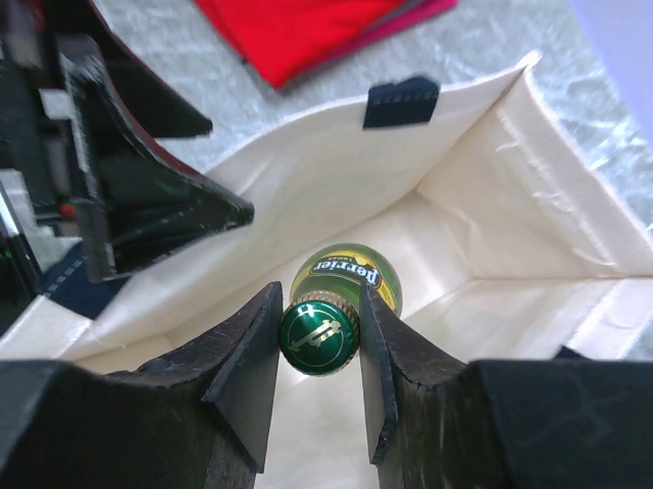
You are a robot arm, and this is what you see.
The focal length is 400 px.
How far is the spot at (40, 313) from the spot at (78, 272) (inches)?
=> 1.0 inches.
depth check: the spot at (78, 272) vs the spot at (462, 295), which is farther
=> The spot at (462, 295).
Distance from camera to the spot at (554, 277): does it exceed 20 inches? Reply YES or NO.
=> NO.
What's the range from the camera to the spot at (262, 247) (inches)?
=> 13.2 inches.
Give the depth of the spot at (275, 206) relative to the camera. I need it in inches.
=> 10.6 inches.
